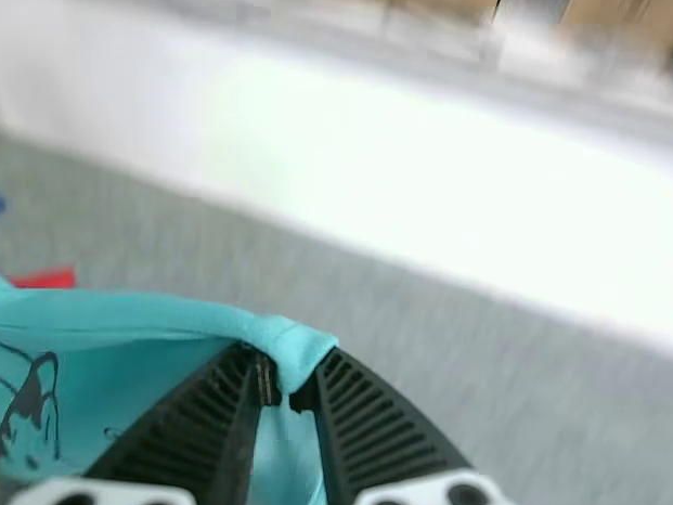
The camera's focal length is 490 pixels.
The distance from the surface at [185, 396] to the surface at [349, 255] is 51.9 centimeters.
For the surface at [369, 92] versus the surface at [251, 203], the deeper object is the surface at [251, 203].
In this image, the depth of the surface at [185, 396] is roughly 9.8 centimeters.
